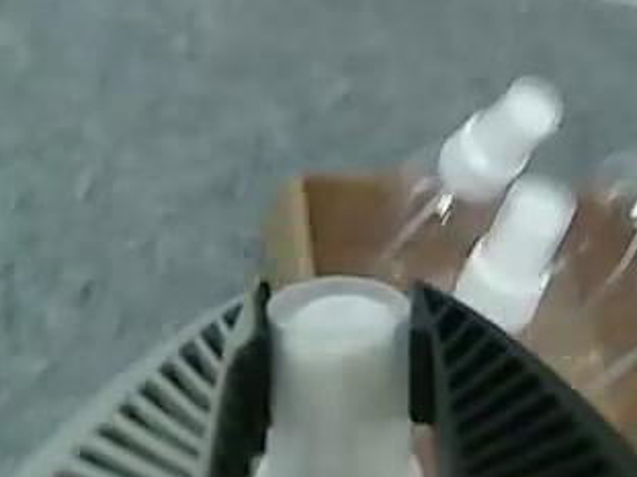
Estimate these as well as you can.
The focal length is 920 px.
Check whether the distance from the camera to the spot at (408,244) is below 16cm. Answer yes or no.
No.
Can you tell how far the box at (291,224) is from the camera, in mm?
It's 354mm away.
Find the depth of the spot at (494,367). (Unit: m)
Approximately 0.112m.
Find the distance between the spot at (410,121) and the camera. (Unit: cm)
It's 44.3cm away.
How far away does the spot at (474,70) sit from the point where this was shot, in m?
It's 0.471m away.
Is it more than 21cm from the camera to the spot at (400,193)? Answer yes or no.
Yes.
